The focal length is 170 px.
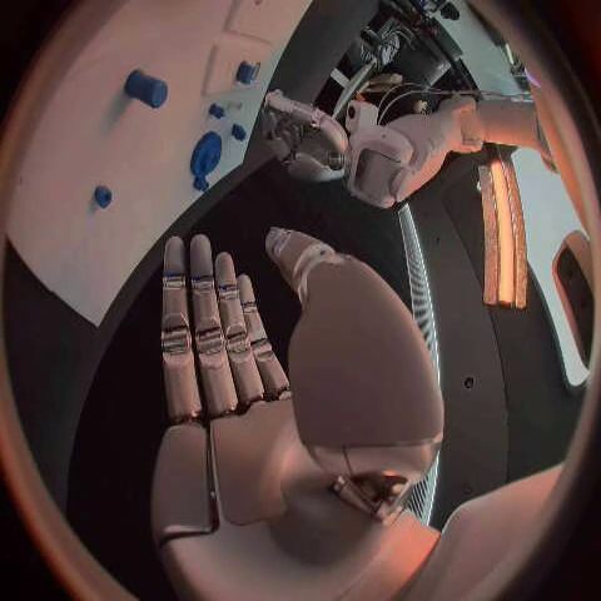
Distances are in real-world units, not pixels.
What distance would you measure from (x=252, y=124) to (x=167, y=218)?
0.745ft

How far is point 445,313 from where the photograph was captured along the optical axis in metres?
1.213

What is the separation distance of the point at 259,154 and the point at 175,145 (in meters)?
0.343

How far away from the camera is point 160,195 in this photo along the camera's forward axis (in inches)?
6.47

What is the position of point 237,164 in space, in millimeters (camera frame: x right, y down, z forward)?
(-137, -255, 333)

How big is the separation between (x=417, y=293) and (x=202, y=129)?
81.76 inches

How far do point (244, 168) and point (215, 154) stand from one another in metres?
0.219

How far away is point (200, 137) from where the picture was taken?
0.169 meters

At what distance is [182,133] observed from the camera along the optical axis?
0.134m

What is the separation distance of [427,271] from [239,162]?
6.822ft

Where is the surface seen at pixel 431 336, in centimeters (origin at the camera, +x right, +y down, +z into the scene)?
(126.6, 27.1, 125.5)

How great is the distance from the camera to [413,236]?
2.012 meters

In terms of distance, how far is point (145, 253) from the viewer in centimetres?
19.2

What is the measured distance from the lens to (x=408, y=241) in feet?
6.817

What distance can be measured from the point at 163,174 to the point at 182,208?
91 mm

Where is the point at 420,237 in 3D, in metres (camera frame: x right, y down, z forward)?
(1.724, -0.697, 1.896)

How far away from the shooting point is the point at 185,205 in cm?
23.9

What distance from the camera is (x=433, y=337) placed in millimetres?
1228
